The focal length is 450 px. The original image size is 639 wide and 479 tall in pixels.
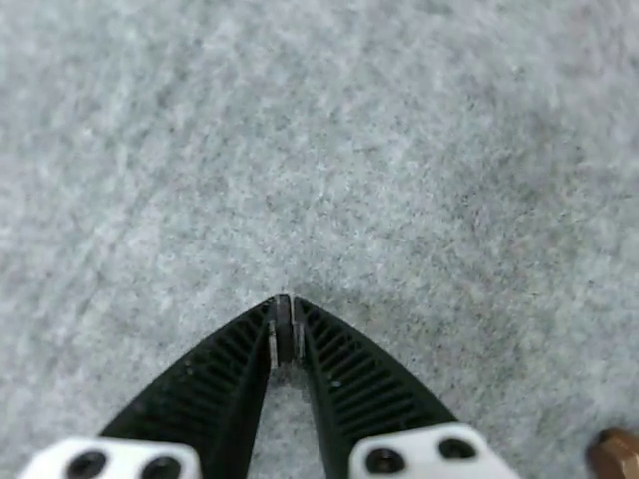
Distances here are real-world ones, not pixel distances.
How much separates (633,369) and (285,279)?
0.366ft

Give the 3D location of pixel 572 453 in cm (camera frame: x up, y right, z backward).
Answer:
(-6.8, 8.1, -13.9)

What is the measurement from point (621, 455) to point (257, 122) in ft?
0.464

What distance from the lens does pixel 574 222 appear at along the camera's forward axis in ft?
0.445

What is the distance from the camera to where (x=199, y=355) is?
10.0 centimetres

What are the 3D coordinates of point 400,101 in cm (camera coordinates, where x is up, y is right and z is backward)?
(3.7, 2.7, -12.9)

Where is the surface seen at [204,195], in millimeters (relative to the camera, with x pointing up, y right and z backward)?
(10, -28, -125)

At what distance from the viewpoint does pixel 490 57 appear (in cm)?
13.1

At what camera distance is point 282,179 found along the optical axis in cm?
12.8

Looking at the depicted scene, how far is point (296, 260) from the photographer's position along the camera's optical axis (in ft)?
0.422

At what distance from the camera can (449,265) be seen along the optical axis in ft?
0.436

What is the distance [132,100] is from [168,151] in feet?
0.054

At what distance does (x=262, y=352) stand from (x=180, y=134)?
6.3 cm

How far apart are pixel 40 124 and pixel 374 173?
0.091 metres

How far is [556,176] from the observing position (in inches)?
5.29

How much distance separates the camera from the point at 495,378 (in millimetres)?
135

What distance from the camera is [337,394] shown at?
90 mm

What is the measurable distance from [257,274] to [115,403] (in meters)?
0.051
